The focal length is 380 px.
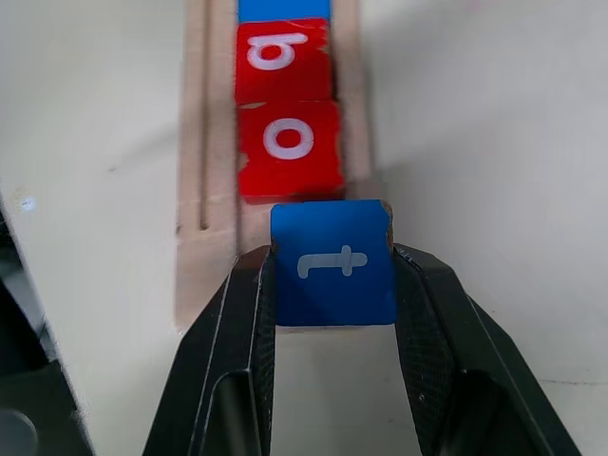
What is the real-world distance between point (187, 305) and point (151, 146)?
0.07 m

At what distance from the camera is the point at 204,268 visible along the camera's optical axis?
137 millimetres

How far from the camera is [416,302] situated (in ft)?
0.24

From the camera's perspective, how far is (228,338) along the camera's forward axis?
2.55 inches

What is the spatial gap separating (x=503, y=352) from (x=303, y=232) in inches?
2.04

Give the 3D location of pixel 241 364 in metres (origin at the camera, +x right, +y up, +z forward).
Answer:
(-0.009, -0.022, 0.060)

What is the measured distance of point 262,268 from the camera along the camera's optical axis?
8.2cm

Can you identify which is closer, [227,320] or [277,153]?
[227,320]

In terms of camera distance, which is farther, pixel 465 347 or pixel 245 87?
pixel 245 87

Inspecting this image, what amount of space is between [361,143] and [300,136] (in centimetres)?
3.1

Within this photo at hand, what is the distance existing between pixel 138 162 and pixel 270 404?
114 millimetres

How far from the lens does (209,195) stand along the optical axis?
0.14 meters

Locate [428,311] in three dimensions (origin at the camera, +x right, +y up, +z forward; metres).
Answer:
(0.024, -0.015, 0.069)

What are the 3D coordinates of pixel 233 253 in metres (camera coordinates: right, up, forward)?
(-0.024, -0.009, 0.136)

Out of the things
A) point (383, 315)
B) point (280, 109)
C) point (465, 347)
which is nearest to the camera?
point (465, 347)

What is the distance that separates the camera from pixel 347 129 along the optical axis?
0.14 meters

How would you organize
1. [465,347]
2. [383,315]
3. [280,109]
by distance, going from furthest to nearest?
[280,109], [383,315], [465,347]

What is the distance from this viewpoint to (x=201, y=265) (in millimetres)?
137

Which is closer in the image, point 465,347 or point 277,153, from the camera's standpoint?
point 465,347

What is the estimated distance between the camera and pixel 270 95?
12.7 cm

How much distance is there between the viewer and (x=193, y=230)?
0.14m

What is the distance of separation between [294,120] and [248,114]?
16 mm

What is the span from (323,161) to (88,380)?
0.12 m
